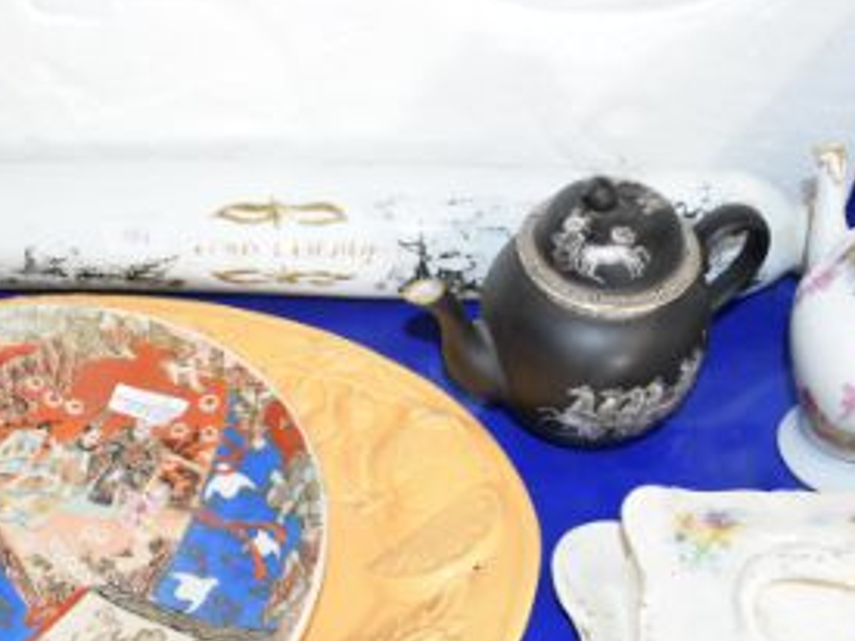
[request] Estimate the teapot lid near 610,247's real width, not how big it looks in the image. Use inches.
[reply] 3.5
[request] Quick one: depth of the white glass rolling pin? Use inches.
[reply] 38.0
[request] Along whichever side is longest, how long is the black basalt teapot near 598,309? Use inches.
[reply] 7.0
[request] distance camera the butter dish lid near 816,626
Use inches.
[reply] 29.0
